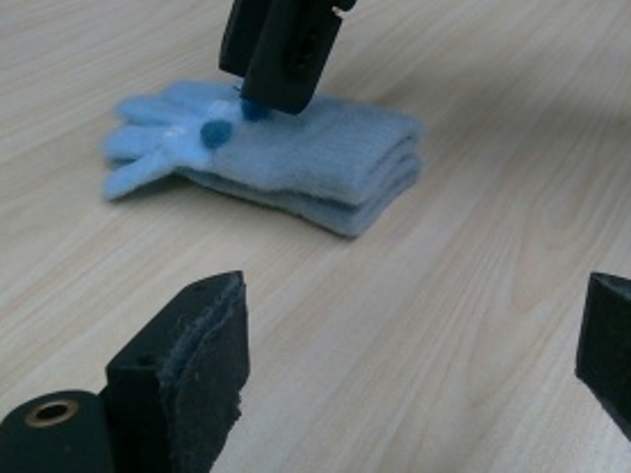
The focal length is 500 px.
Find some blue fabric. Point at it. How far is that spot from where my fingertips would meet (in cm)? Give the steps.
Where the fingertips would meet: pixel (413, 305), depth ≈ 11.4 cm
Blue fabric: pixel (322, 164), depth ≈ 18.6 cm
Ahead = object depth - fingertip depth = 18.6 - 11.4 = 7.2 cm
Right of the fingertips ≈ -2.8 cm
Down from the fingertips ≈ -4.8 cm
Straight-line distance = √(ahead² + right² + down²) = √(7.2² + (-2.8)² + (-4.8)²) = 9.1 cm
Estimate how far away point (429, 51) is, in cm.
30.8
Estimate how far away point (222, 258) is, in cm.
18.7
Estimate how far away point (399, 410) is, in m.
0.151
